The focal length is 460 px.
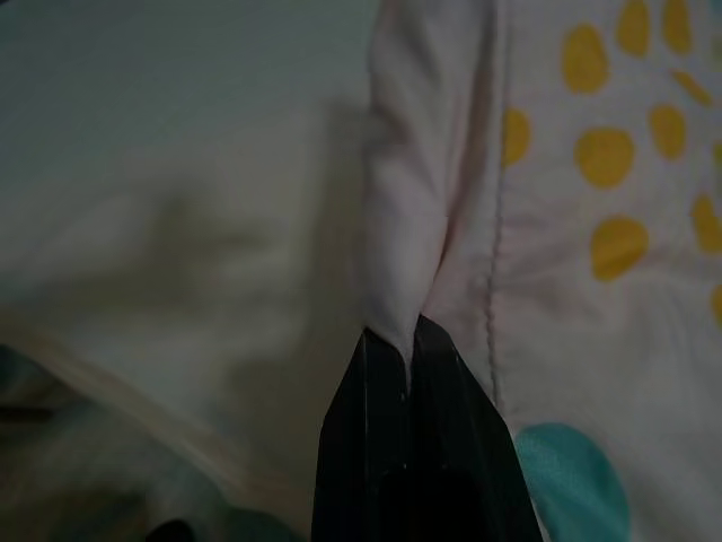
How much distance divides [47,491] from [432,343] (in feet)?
2.632

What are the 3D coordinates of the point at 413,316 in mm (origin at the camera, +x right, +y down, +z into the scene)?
(11, 10, 91)

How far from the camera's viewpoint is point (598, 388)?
11.2cm

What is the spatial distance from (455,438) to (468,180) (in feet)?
0.208

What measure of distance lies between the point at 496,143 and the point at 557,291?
41 mm

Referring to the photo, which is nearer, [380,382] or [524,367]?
[380,382]

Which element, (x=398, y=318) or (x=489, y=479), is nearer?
(x=489, y=479)

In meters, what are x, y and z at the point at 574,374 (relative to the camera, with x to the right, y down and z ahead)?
(0.053, 0.027, 0.112)

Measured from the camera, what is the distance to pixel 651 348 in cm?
12.0

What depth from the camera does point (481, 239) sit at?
0.362ft

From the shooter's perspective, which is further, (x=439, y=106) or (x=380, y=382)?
(x=439, y=106)

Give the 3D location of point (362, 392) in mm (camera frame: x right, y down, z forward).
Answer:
(1, 21, 77)

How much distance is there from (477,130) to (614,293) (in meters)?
0.058

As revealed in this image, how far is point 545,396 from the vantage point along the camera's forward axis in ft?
0.356

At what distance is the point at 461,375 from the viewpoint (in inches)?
3.13

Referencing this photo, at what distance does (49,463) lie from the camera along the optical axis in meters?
0.602

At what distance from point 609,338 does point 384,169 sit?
0.242 ft

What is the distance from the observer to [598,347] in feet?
0.383

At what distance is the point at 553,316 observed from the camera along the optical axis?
11.6 cm

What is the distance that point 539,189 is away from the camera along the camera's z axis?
120 mm
